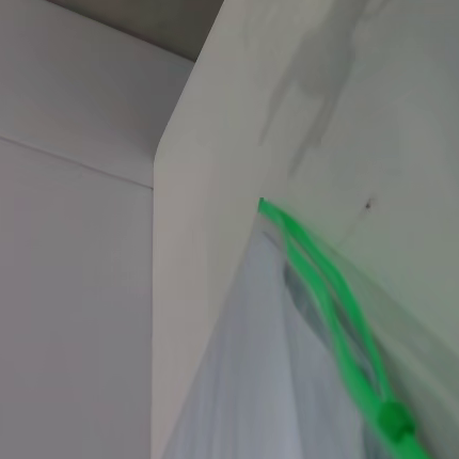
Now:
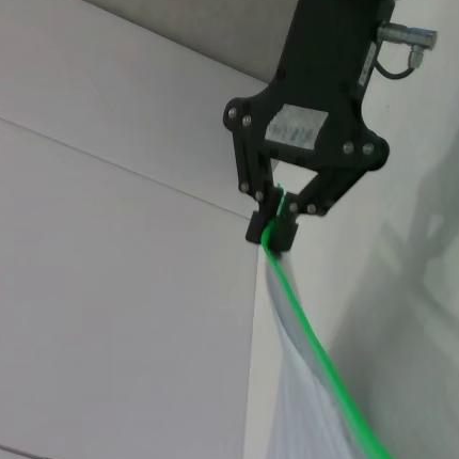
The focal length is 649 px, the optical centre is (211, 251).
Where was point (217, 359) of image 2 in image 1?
[116, 333]
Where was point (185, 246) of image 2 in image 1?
[73, 217]
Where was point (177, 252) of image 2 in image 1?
[65, 225]
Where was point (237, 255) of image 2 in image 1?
[131, 224]
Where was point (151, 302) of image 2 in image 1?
[39, 280]
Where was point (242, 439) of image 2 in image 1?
[149, 413]
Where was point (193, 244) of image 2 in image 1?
[82, 216]
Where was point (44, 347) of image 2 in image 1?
out of view
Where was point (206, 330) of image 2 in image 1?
[102, 304]
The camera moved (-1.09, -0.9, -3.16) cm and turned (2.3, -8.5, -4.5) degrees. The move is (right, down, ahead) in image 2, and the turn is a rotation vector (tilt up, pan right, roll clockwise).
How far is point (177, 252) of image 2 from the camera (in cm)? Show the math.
Match in image 1: (65, 225)
Lens distortion: small
Without the rotation = (65, 225) rotated by (-2.3, 8.5, 4.5) degrees = (165, 244)
Parallax in x = 165 - 177 = -12 px
Pixels from centre = 165 - 211 = -46 px
Depth = (focal length * move right - pixels from centre * move ahead) / parallax = (649 * (-1.09) - (-46) * (-3.16)) / (-12) = (-707.41 - 145.36) / (-12) = -852.77 / (-12) = 71.1 cm
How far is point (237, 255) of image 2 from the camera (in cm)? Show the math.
Match in image 1: (131, 224)
Lens distortion: small
Without the rotation = (131, 224) rotated by (-2.3, 8.5, 4.5) degrees = (229, 248)
Parallax in x = 229 - 237 = -8 px, too small to triangulate
Depth ≈ 74.9 cm
